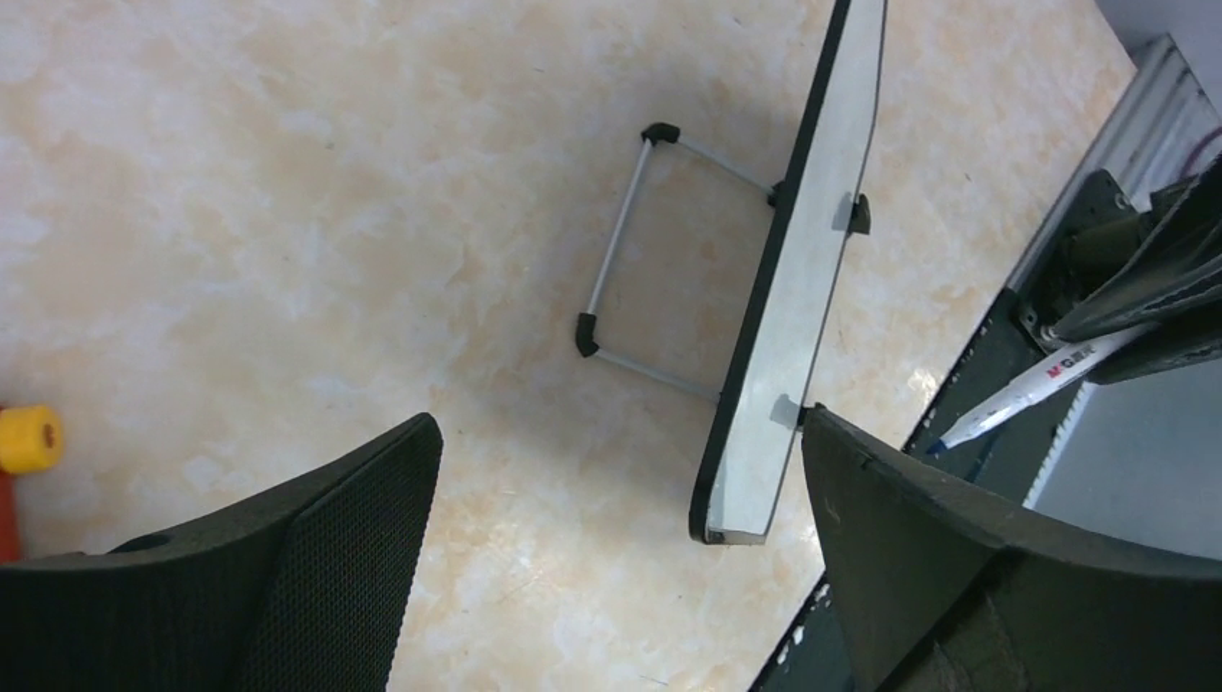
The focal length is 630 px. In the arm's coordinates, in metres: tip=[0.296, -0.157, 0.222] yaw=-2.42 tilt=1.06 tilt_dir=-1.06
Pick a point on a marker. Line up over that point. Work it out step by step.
Marker: pixel (1031, 387)
Where the gripper would land: (487, 434)
Gap right in the image ~ 0.142 m
Gap up in the image ~ 0.015 m
Image right, in the arm's axes = (cos(yaw), sin(yaw)) = (cos(-2.42), sin(-2.42)) = (-0.751, -0.661)
Image up, in the arm's axes = (-sin(yaw), cos(yaw)) = (0.661, -0.751)
Move = gap right * image right + gap up * image up = 0.142 * (-0.751, -0.661) + 0.015 * (0.661, -0.751) = (-0.097, -0.105) m
New position = tip + move = (0.296, -0.157) + (-0.097, -0.105) = (0.199, -0.262) m
Distance to move = sqrt((-0.097)**2 + (-0.105)**2) = 0.143 m
Lined up already (within 0.02 m)? 0.143 >= 0.02, so no
